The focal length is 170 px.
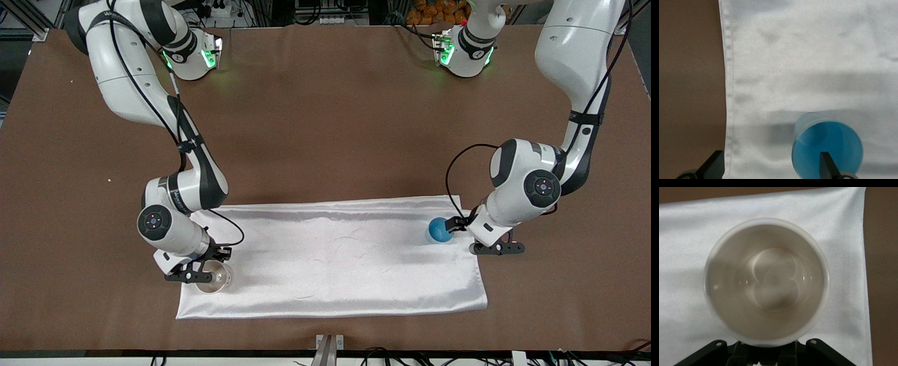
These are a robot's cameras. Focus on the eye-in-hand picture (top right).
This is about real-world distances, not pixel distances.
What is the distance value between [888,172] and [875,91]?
0.129 metres

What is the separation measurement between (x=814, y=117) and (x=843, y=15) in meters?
0.152

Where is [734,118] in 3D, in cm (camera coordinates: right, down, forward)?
(-6.6, 4.4, 25.2)

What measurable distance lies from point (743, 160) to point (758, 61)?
0.485 feet

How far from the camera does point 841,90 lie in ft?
0.818

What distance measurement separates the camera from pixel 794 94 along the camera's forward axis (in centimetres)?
24.9

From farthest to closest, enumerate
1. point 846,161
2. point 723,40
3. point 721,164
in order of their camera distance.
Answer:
point 723,40 > point 846,161 > point 721,164

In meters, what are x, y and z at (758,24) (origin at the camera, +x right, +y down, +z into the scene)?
(-0.028, -0.090, 0.237)

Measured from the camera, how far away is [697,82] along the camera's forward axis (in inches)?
9.86

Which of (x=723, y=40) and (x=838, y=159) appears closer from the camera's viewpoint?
(x=838, y=159)

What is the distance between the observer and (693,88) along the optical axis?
251mm

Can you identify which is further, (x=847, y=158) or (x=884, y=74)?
(x=884, y=74)

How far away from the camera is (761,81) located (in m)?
0.247

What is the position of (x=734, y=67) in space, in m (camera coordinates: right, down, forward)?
(-0.064, -0.031, 0.246)

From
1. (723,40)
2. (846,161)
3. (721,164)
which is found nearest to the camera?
(721,164)

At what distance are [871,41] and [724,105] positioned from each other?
0.777 feet

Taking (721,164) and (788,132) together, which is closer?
(721,164)

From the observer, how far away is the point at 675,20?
0.803 ft

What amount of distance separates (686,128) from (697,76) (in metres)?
0.081

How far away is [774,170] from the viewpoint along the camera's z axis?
24.9 centimetres

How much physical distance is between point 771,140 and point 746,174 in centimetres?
6.2

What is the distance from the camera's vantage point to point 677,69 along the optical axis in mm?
249

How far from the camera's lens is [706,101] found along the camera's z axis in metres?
0.252
